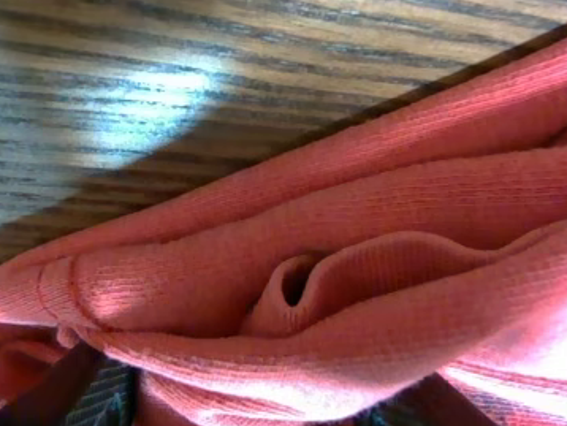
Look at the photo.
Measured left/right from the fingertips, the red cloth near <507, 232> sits 0.04 m right.
